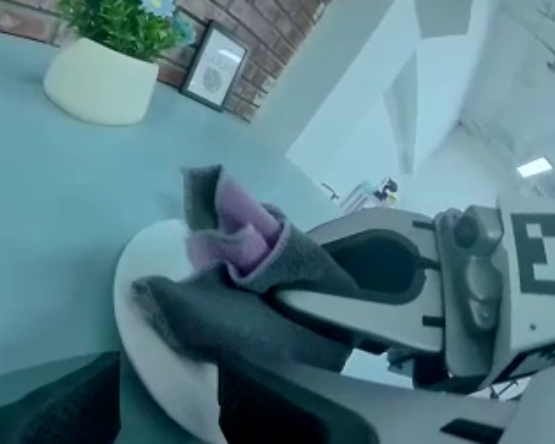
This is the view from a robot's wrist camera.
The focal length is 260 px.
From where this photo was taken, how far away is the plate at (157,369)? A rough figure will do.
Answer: It's about 10 centimetres away.
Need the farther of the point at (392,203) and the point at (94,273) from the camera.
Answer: I think the point at (392,203).
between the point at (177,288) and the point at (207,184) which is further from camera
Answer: The point at (207,184), by depth.
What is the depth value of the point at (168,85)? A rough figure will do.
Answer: 61 centimetres from the camera.
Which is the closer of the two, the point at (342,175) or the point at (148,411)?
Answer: The point at (148,411), I think.
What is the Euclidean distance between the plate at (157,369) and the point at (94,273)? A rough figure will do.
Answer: It's about 6 centimetres.
